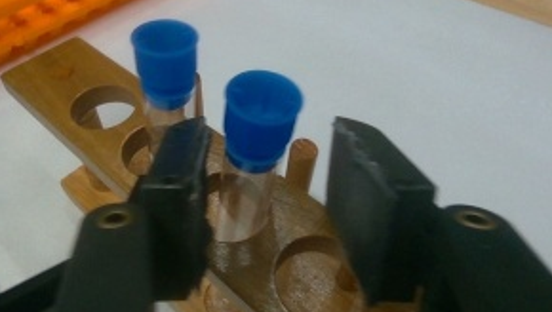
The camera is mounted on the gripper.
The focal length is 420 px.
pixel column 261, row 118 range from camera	8.1 centimeters.
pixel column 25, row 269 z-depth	18.5 centimeters.
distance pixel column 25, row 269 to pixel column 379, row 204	18.0 centimeters.
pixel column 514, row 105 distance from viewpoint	27.1 centimeters.
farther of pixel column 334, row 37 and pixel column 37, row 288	Pixel column 334, row 37.
